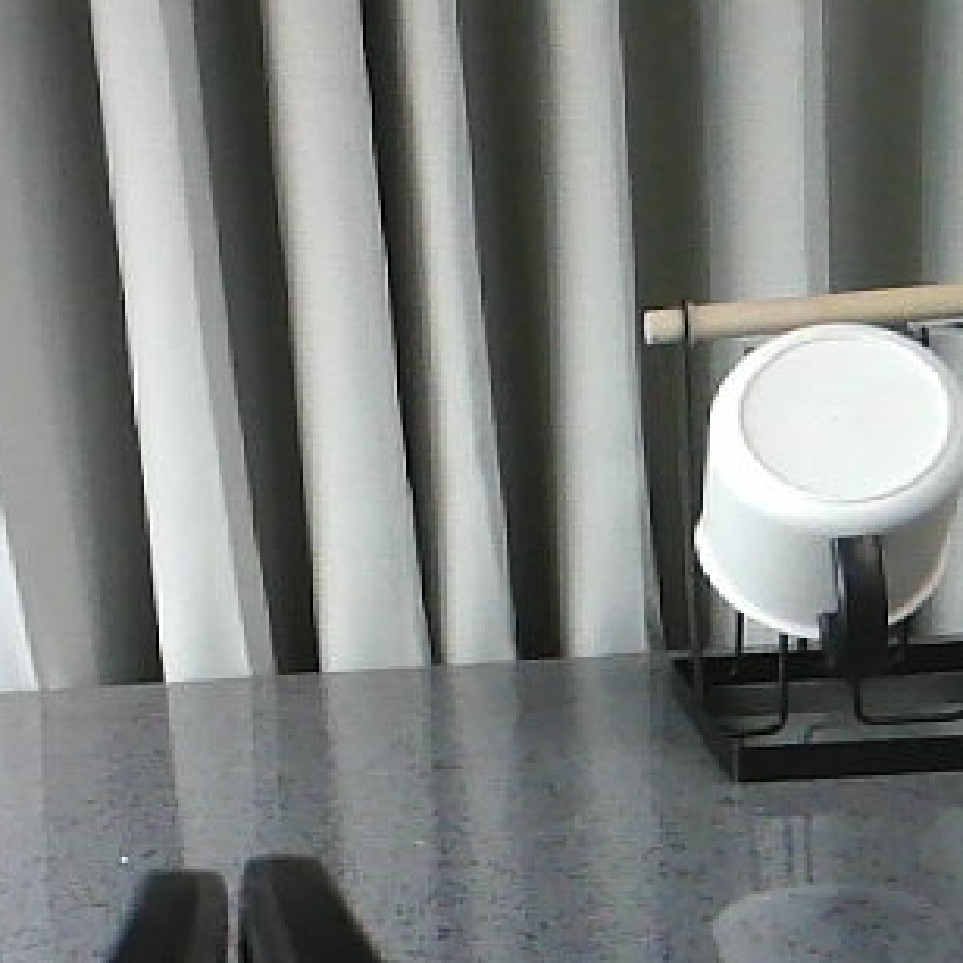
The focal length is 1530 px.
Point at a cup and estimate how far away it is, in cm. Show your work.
Position in the image: (842, 423)
Edges: (794, 635), (865, 327)
Size in the image = √((865 − 794)² + (635 − 327)²) = 316 px
Real size ≈ 11.9 cm
Distance from the camera = focal length × real size ÷ size in the image = 1530 × 11.9 ÷ 316 = 57.6 cm
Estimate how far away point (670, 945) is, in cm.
46.9
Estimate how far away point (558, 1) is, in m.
0.717
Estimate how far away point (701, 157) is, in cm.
74.0
